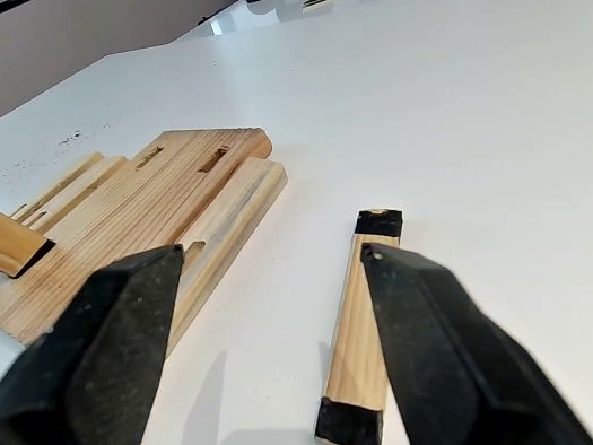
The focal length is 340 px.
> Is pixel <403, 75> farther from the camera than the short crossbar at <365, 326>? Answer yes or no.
yes
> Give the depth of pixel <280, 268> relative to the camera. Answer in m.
around 0.206 m
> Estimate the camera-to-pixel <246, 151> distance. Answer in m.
around 0.270 m
